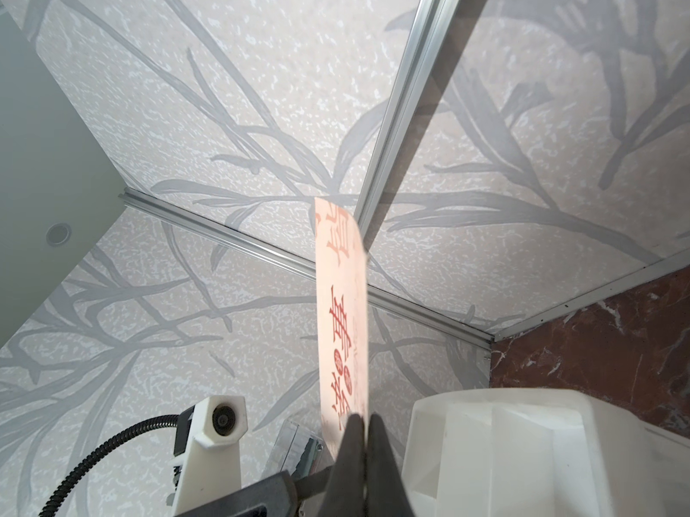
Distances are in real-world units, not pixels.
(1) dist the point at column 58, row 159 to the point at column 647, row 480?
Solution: approx 33.4 in
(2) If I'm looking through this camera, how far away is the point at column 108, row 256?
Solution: It's roughly 26.9 in from the lens.
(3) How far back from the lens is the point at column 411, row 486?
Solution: Looks like 10.1 in.
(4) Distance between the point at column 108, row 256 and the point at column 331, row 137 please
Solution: Estimated: 23.4 in.
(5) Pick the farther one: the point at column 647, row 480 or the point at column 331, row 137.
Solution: The point at column 331, row 137, I'd say.
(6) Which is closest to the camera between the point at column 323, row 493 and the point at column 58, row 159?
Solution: the point at column 323, row 493
